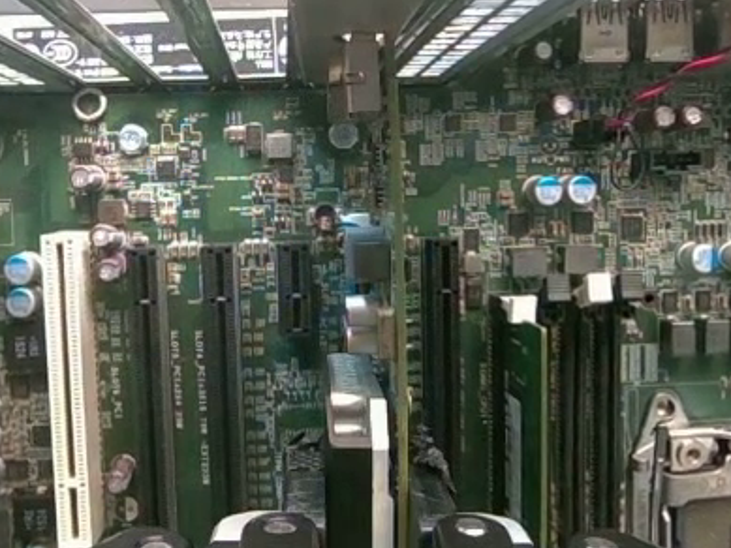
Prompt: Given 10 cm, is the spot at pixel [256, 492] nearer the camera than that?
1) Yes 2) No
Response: 2

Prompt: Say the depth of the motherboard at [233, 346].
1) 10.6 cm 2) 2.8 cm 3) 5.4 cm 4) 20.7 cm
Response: 4

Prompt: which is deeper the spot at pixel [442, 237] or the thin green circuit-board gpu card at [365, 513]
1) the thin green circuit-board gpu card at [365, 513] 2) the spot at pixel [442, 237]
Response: 2

